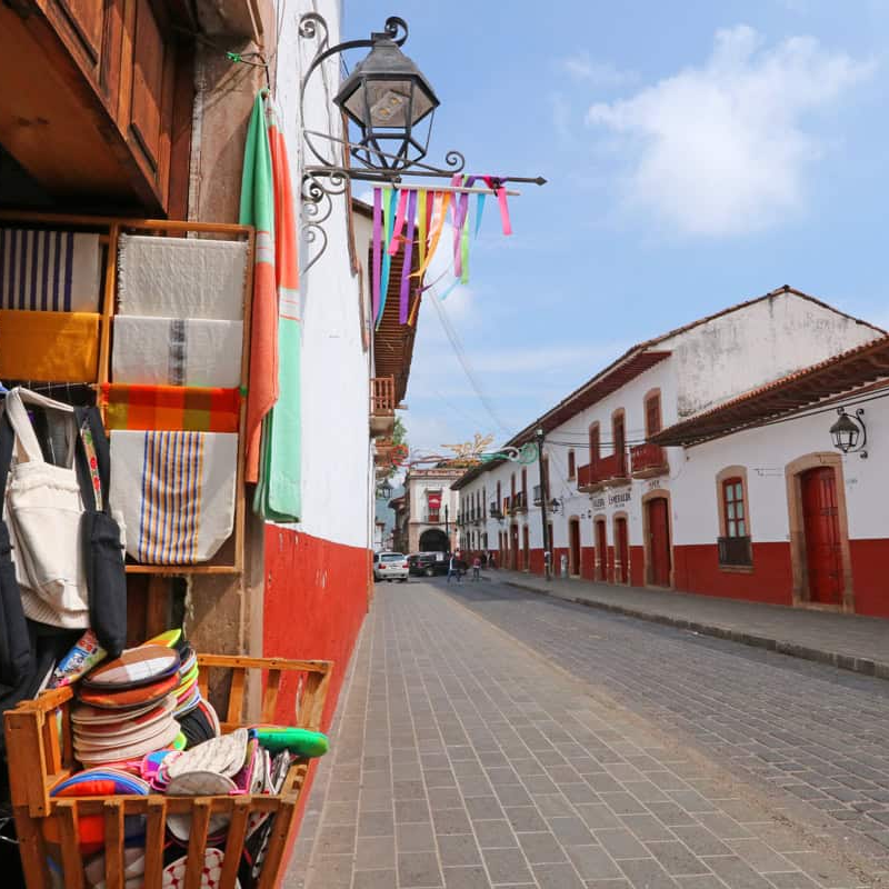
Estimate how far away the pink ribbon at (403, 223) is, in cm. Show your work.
Opposite edges: (403, 188), (393, 257)
Actual size ≈ 39.0 cm
Size in pixels = √((403 − 393)² + (257 − 188)²) = 70 px
Focal length ≈ 730 px
Distance = focal length × actual size ÷ size in pixels = 730 × 39.0 ÷ 70 = 406.7 cm
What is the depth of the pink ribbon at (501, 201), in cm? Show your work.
Opposite edges: (490, 176), (511, 234)
Actual size ≈ 35.0 cm
Size in pixels = √((511 − 490)² + (234 − 176)²) = 62 px
Distance = focal length × actual size ÷ size in pixels = 730 × 35.0 ÷ 62 = 412.1 cm
